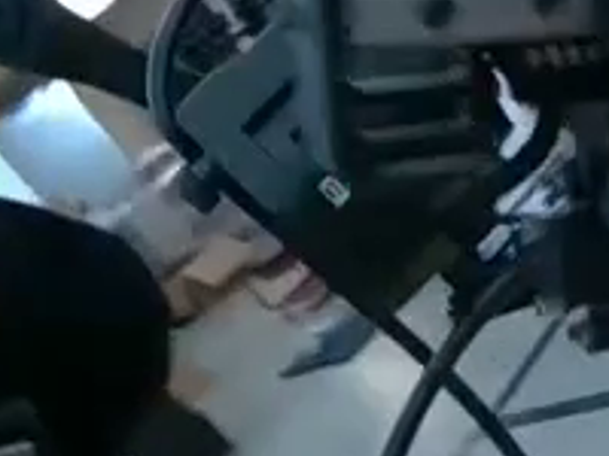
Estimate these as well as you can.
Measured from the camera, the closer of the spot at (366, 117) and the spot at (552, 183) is the spot at (366, 117).
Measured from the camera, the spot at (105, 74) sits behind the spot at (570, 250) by 0.449 m.
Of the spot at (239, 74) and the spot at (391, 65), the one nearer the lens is the spot at (391, 65).
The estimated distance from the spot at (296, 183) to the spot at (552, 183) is 0.069 m.
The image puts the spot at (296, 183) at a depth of 0.253 m.
